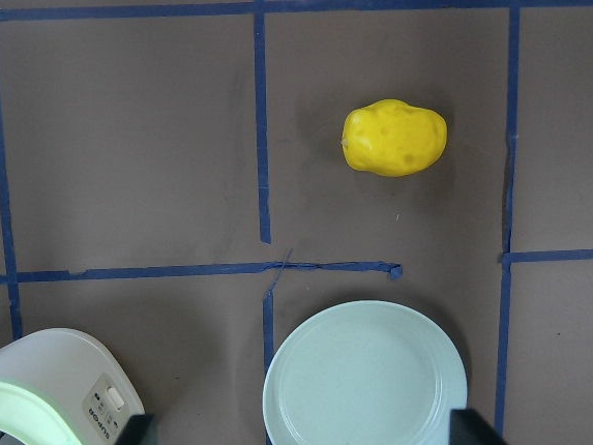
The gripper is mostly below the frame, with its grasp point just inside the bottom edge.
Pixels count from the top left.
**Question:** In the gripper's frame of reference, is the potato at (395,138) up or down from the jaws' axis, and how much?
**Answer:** 5.0 in up

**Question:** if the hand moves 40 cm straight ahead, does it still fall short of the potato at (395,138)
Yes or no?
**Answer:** no

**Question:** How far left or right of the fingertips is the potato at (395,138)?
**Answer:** 3.8 in to the right

